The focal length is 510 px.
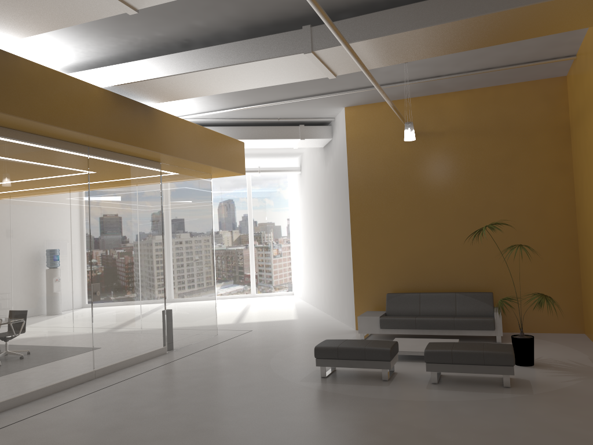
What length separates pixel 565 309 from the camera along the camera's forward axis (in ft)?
29.3

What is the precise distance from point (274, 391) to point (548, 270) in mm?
5656

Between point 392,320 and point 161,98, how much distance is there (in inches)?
208

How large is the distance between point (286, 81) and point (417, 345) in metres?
4.32

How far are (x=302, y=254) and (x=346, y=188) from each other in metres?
5.84

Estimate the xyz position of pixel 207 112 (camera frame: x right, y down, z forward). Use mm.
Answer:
(-1791, -2223, 10347)

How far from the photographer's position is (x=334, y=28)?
487 centimetres

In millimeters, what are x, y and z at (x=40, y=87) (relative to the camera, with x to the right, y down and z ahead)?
(-2986, -1576, 5984)

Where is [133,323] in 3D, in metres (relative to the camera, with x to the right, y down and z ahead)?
(-2.55, 1.58, 8.04)

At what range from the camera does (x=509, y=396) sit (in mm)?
5552

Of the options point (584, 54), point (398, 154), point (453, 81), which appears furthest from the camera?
point (398, 154)

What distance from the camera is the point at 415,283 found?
986cm

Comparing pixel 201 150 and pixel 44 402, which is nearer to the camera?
pixel 44 402

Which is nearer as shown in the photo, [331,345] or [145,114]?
[331,345]

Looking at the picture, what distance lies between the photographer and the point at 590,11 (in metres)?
5.50

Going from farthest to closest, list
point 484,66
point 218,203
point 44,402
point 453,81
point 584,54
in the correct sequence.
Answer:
point 218,203 → point 453,81 → point 484,66 → point 584,54 → point 44,402

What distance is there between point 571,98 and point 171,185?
7.06 m

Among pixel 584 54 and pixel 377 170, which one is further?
pixel 377 170

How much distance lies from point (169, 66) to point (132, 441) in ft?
15.0

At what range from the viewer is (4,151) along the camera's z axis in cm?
607

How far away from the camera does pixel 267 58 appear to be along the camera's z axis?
247 inches

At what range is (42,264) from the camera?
21.3 ft

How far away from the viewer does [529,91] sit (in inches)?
363
